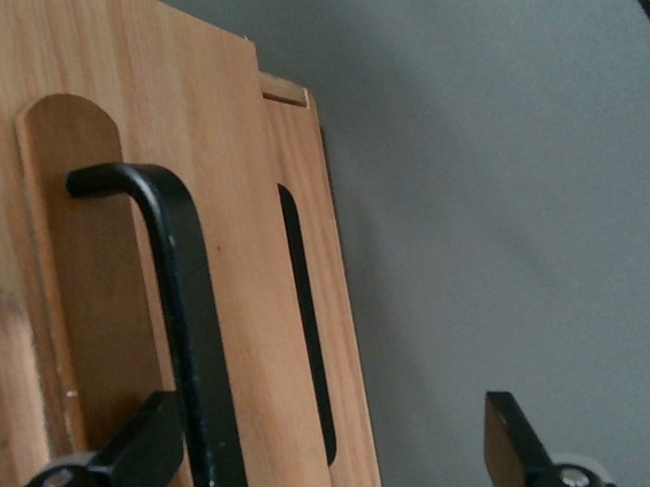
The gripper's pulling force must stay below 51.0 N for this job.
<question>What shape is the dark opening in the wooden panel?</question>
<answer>It is a long, narrow slot with a rounded end.</answer>
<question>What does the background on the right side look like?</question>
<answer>A plain grey surface</answer>
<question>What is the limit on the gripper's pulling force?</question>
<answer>51.0 N</answer>
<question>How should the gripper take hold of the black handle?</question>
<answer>Close firmly around its long bar</answer>
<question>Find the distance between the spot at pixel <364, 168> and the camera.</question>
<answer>Close to 15.5 inches.</answer>
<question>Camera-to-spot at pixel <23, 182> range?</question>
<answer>Looks like 5.6 inches.</answer>
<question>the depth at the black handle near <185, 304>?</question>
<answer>5.3 inches.</answer>
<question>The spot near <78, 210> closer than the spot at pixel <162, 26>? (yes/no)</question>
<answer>yes</answer>
